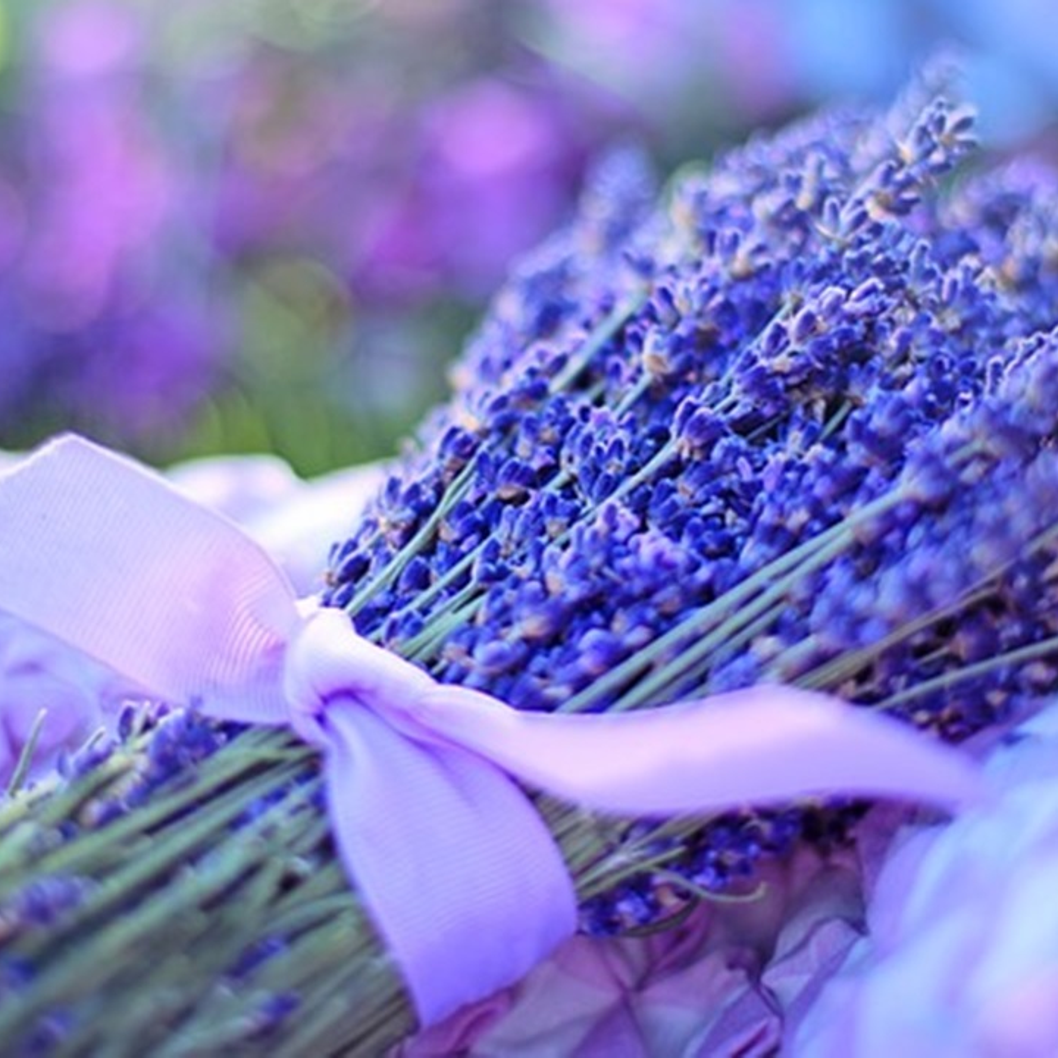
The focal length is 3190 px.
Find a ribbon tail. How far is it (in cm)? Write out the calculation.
Position in the image: (706, 750)
Opposite edges: (418, 716), (976, 767)
Size in pixels = √((976 - 418)² + (767 - 716)²) = 560 px
Actual size ≈ 8.7 cm
Depth = focal length · actual size / size in pixels = 3190 · 8.7 / 560 = 49.6 cm
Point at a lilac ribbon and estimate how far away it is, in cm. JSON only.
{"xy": [396, 716], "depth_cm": 53.0}
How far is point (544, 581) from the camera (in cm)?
54.2
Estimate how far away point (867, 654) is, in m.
0.53
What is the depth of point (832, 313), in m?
0.56
